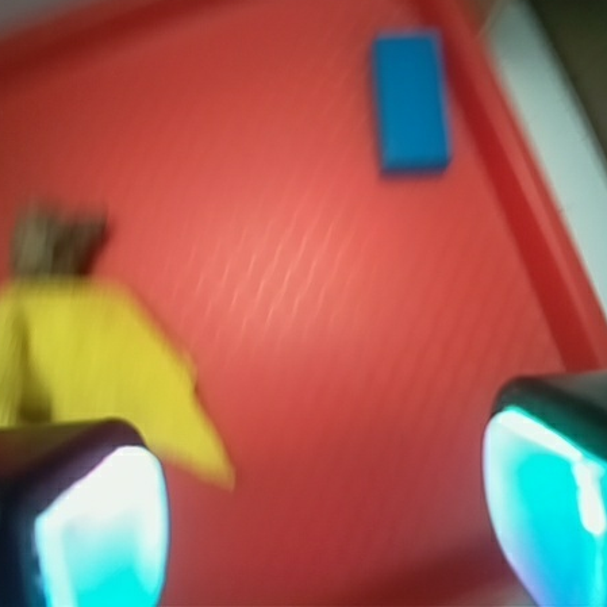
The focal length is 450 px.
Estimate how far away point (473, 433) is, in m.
0.190
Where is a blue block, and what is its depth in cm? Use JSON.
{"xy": [408, 58], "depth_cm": 19.9}
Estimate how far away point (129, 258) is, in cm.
19.6
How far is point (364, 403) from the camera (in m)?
0.191
